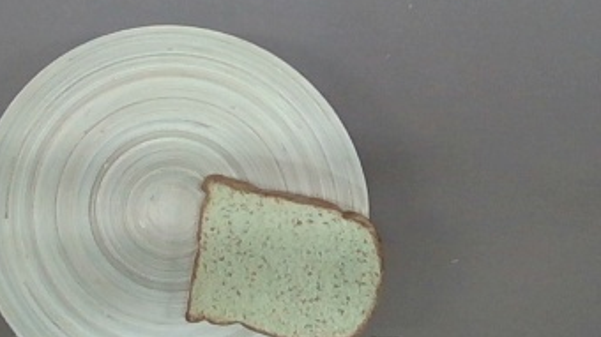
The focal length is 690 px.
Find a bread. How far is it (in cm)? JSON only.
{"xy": [287, 262], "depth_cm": 51.8}
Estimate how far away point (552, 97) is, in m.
0.547
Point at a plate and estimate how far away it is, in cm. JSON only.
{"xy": [98, 156], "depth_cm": 54.1}
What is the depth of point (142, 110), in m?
0.533
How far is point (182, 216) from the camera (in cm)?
55.2
